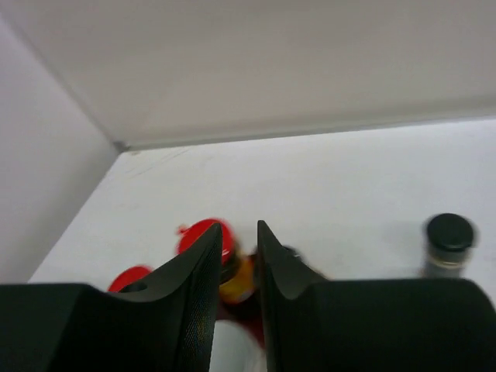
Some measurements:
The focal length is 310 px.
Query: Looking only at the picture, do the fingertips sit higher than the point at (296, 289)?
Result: Yes.
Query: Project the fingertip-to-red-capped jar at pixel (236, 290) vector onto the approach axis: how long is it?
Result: About 2in.
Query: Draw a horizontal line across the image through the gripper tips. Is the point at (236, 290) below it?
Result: Yes.
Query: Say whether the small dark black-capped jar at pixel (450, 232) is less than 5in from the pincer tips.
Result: No.
